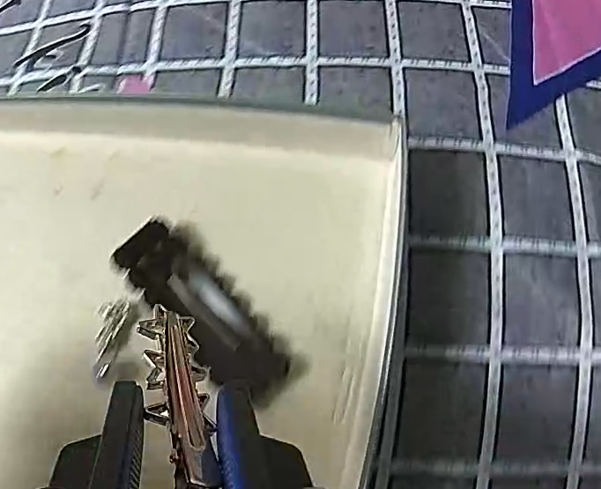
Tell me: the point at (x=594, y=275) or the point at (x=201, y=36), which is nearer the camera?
the point at (x=594, y=275)
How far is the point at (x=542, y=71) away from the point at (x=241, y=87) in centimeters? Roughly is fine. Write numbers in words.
fifteen centimetres
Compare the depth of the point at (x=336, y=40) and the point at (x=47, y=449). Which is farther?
the point at (x=336, y=40)
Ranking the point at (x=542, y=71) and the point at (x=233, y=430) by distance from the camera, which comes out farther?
the point at (x=542, y=71)
